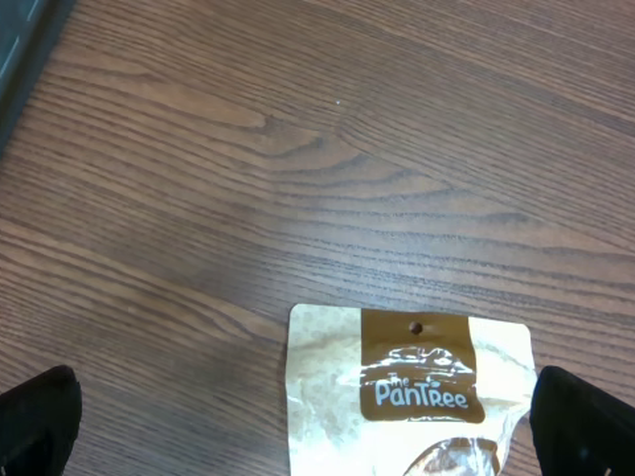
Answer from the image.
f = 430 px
Of the pair the spot at pixel (548,60) and the spot at pixel (442,340), the one farther out is the spot at pixel (548,60).
By my estimate, the spot at pixel (17,402) is 73 mm from the camera.
Measured from the camera, the spot at pixel (631,103) is 311 mm away.
The distance from the camera to the spot at pixel (614,123) is 308 mm.
The depth of the spot at pixel (557,217) is 295 mm.
